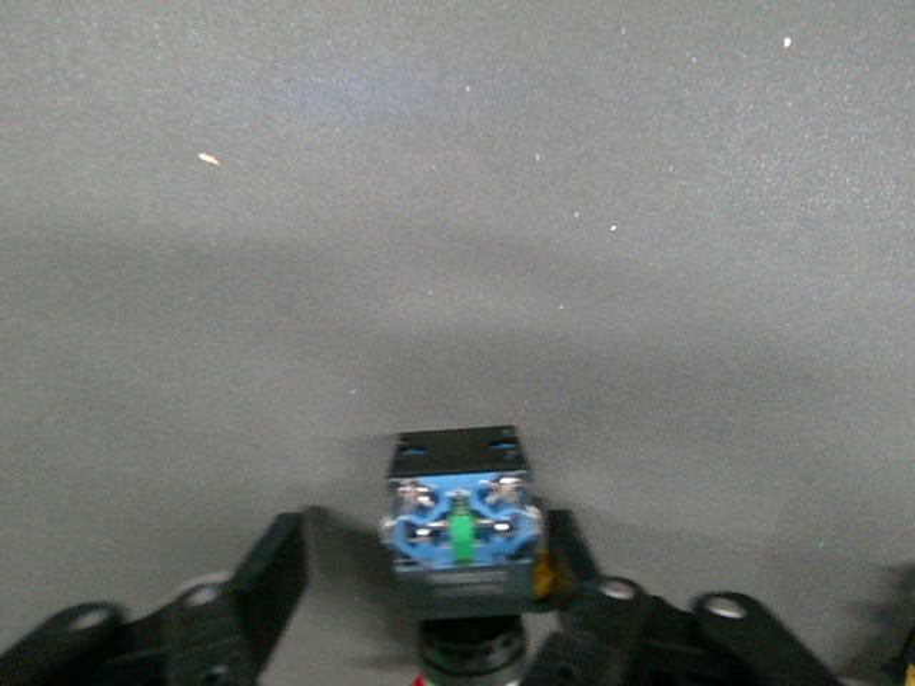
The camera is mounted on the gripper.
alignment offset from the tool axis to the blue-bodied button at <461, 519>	right by 0.4in, up by 1.0in
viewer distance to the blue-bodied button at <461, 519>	5.1in
